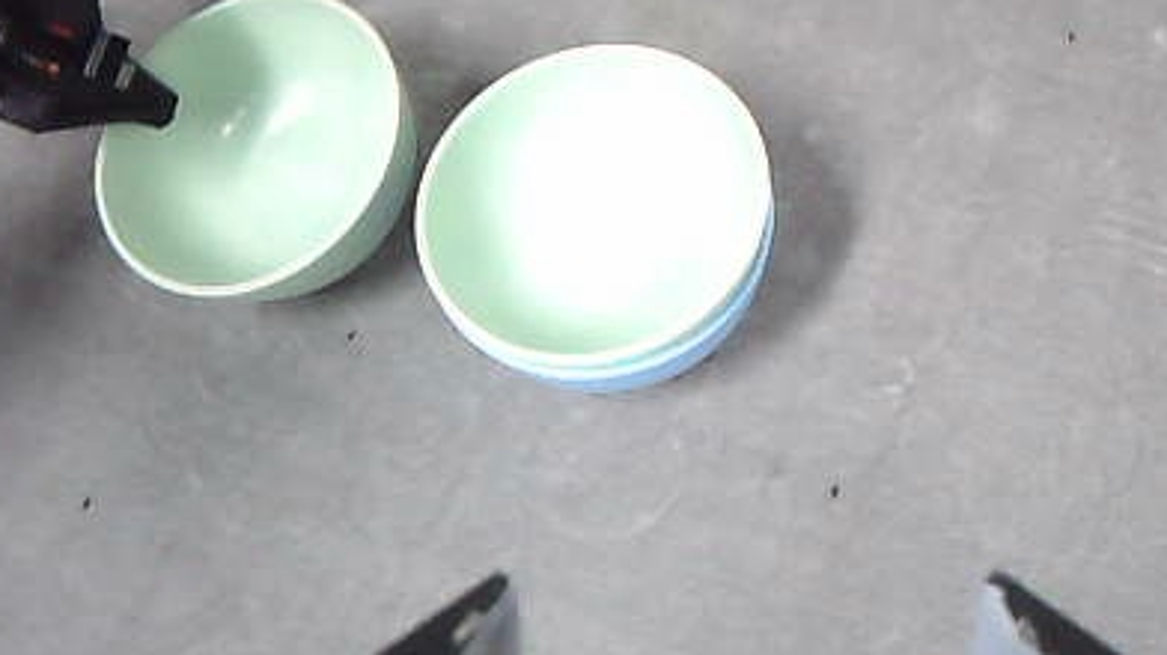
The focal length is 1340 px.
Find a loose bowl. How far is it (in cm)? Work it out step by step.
Pixel: (257, 141)
Edge pixels: (99, 144), (415, 144)
Apparent size = 415 - 99 = 316 px
Real size ≈ 12.7 cm
Distance = focal length × real size / apparent size = 1340 × 12.7 / 316 = 53.9 cm
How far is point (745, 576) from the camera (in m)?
0.503
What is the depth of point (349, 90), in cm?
58.1
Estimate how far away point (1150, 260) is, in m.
0.544
